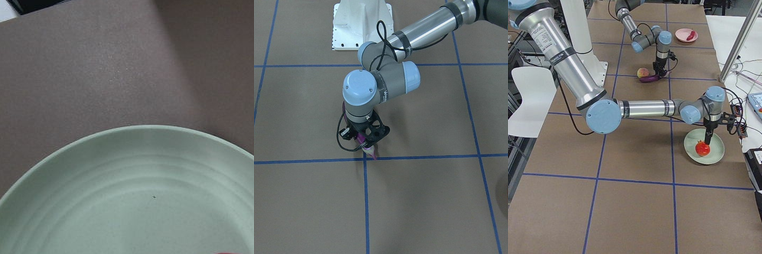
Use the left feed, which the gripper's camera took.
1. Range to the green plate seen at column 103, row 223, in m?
0.242
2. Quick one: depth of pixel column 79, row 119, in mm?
266
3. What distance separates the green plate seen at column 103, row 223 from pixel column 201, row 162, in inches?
3.1
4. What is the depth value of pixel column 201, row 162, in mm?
241
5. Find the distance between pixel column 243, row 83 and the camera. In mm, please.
269
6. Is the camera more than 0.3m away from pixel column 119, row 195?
No
